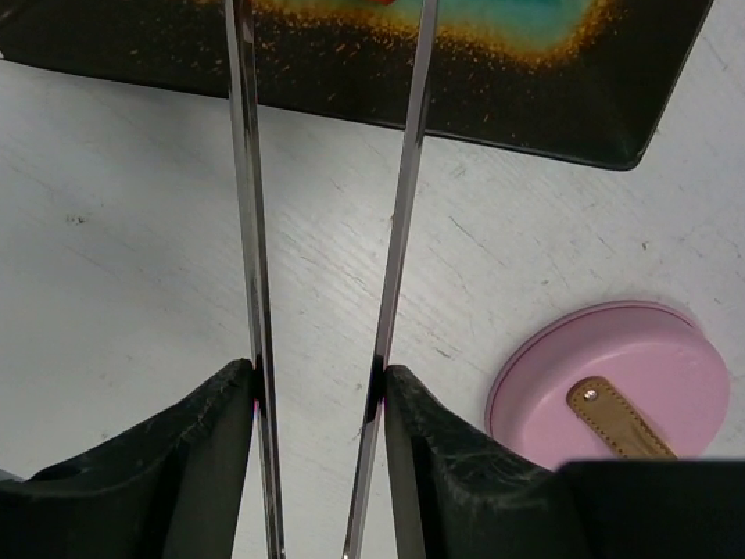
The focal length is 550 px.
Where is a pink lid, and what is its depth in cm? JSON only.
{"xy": [648, 350], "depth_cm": 22.4}
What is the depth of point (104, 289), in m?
0.215
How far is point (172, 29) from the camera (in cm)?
15.4
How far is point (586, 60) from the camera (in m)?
0.169
